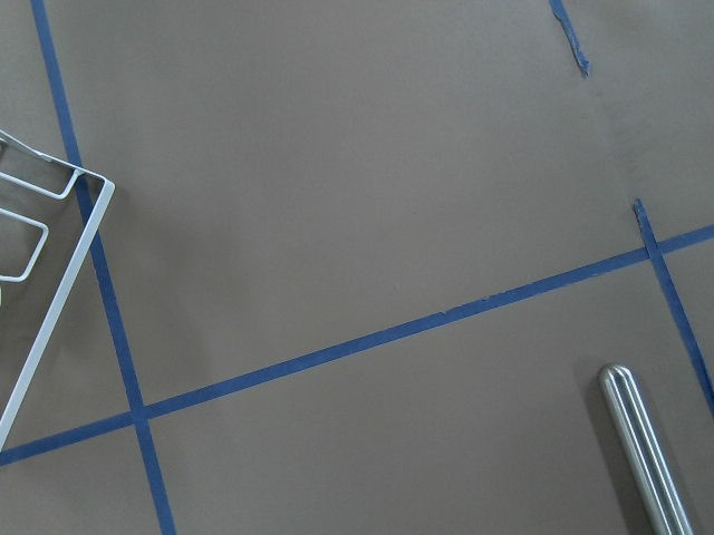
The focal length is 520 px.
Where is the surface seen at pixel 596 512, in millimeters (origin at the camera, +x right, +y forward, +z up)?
(170, 368, -172)

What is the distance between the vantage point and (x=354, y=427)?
0.375 meters

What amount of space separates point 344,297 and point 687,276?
26.0 cm

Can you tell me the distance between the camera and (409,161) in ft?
1.317

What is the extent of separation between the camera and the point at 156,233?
15.49 inches

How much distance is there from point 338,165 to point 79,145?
0.202m

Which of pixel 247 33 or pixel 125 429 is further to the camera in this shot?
pixel 247 33

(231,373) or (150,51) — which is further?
(150,51)

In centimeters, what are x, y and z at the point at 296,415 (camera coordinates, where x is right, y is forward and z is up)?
(-4.5, 37.6, -10.5)

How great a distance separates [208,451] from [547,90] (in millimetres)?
376

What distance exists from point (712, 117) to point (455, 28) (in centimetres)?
21.4

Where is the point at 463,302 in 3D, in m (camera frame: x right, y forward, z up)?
(0.079, 0.387, -0.024)

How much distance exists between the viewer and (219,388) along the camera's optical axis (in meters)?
0.379

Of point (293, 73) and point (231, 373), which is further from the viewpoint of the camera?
point (293, 73)

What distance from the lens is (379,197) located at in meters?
0.398

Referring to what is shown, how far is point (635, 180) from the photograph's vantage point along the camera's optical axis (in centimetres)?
40.0

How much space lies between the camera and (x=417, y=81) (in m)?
0.410

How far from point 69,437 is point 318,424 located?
180 millimetres

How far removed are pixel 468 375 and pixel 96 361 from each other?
27.3 centimetres

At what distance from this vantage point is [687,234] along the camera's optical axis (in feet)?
1.295

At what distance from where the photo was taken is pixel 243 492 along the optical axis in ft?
1.211
